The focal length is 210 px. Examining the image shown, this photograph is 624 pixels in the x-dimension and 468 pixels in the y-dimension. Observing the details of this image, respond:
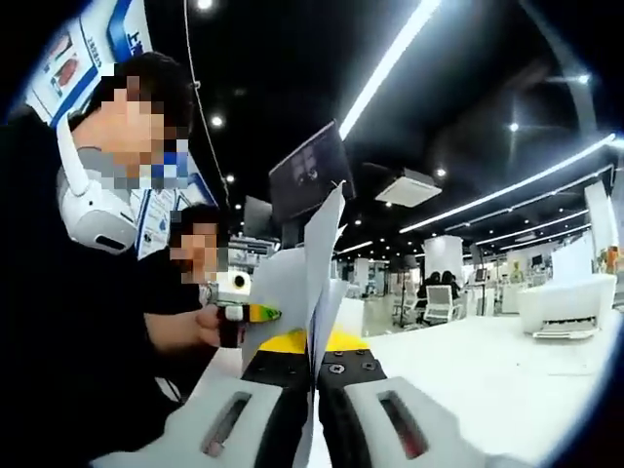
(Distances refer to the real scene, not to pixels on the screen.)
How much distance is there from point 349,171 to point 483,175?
3632 mm

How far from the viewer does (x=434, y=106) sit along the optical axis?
178.5 cm

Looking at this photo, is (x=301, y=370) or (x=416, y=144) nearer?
(x=301, y=370)

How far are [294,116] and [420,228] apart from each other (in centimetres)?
453.2

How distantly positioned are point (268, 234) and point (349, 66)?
1.878m

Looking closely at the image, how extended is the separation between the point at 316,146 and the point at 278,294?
765 millimetres

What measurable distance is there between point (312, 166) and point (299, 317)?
776 mm

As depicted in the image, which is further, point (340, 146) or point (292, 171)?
point (292, 171)

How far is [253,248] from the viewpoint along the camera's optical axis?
5060 mm

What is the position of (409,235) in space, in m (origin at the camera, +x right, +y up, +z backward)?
(2.753, 0.035, -5.436)

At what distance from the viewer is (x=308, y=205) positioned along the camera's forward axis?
92.7 cm

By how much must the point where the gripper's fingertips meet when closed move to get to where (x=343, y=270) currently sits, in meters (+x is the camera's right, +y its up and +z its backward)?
(0.790, -0.825, -5.121)

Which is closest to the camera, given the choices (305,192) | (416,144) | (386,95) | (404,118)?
(305,192)

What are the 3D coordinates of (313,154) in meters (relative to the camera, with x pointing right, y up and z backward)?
(0.003, 0.375, -0.887)

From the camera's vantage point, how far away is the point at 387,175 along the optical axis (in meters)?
3.331

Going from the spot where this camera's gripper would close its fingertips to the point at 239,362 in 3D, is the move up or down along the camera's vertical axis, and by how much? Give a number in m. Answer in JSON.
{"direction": "down", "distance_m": 0.223}

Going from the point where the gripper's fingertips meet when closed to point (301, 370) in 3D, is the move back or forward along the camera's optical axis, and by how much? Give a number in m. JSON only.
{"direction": "back", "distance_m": 0.060}

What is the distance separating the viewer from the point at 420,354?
427 millimetres

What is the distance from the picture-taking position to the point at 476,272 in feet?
8.526

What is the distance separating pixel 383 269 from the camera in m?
5.081

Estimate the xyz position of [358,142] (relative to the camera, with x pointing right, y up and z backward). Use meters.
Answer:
(0.654, 1.351, -2.689)

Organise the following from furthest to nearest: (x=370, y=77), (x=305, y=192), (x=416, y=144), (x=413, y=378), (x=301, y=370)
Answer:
1. (x=416, y=144)
2. (x=370, y=77)
3. (x=305, y=192)
4. (x=413, y=378)
5. (x=301, y=370)

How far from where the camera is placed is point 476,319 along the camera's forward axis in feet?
2.307

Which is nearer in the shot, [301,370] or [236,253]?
[301,370]

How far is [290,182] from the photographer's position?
1.042 m

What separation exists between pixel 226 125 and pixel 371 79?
210.3cm

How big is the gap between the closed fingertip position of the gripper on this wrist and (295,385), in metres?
0.071
